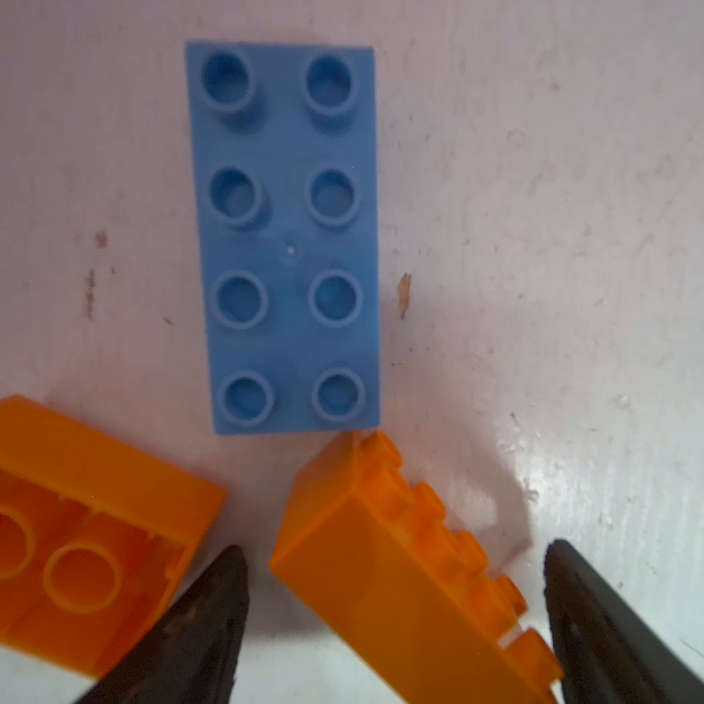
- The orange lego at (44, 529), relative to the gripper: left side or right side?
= left
